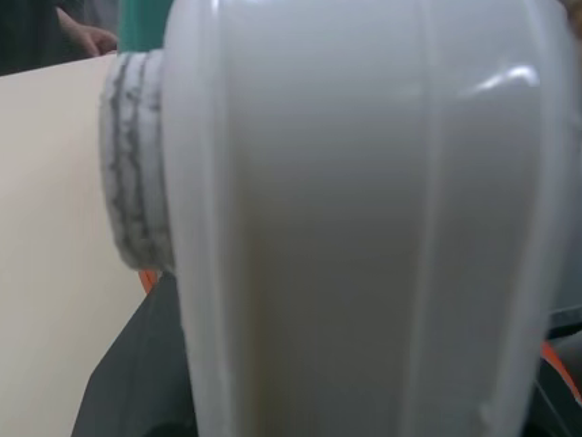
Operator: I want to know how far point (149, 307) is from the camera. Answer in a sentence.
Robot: Point (149, 307) lies at roughly 69 mm from the camera.
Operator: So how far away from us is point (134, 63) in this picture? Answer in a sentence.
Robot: In this image, the depth of point (134, 63) is roughly 61 mm.
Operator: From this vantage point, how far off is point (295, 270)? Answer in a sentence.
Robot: The camera depth at point (295, 270) is 58 mm.
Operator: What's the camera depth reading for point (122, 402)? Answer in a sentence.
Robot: The range from the camera to point (122, 402) is 59 mm.
